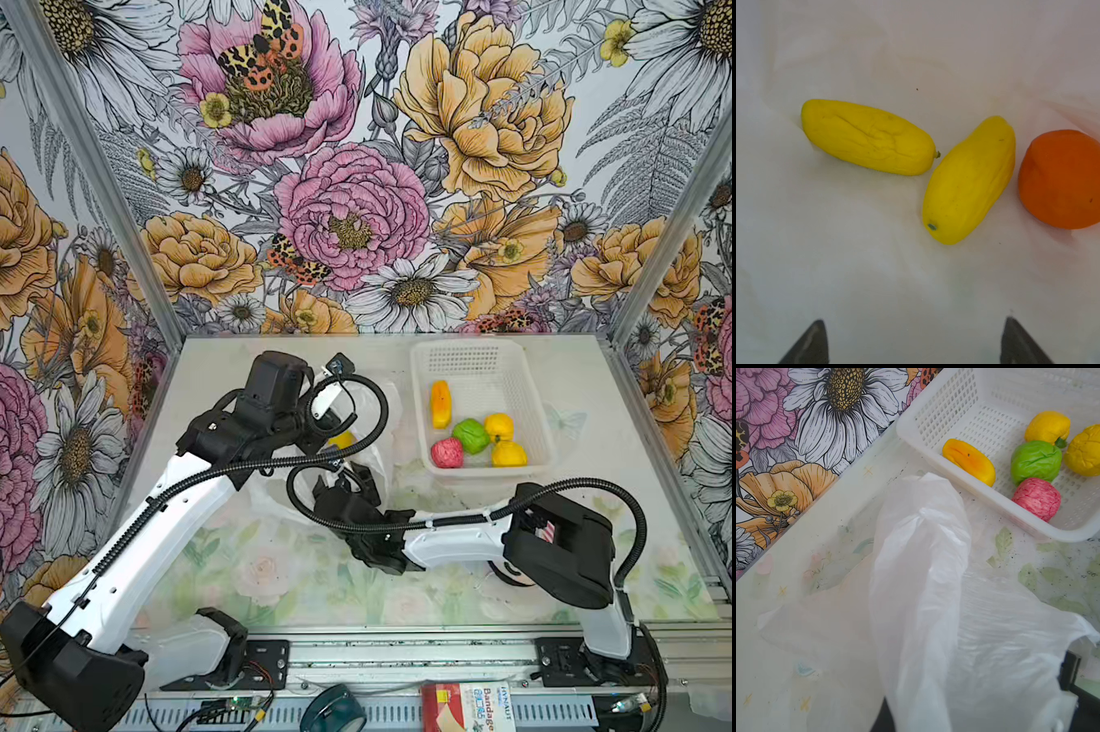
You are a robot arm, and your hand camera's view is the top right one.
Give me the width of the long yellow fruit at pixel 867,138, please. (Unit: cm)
About 4.8 cm across.
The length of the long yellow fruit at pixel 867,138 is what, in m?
0.111 m.
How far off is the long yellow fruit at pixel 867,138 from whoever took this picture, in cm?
The long yellow fruit at pixel 867,138 sits about 22.1 cm away.
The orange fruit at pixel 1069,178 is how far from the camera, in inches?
Somewhere near 8.2 in.
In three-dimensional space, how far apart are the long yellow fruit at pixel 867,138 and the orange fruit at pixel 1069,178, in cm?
Approximately 15.9 cm.
